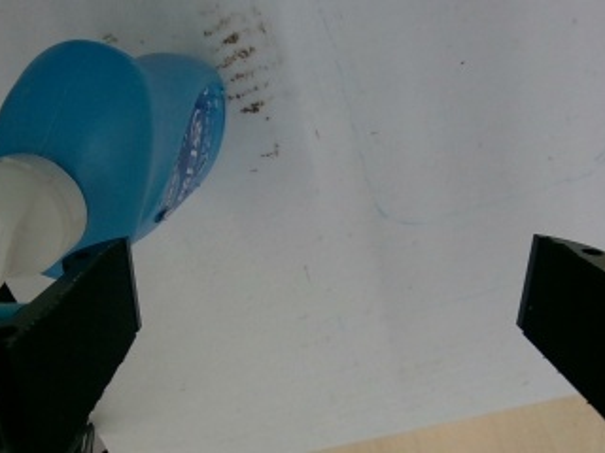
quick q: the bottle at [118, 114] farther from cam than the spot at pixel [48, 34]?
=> No
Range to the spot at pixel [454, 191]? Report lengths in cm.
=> About 30.2cm from the camera.
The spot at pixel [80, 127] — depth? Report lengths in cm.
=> That's 12.1cm.
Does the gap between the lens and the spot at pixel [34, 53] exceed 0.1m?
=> Yes
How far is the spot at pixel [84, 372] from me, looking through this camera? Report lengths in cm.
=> It's about 7.4cm away.
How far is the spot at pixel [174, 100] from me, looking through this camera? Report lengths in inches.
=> Somewhere near 6.9in.
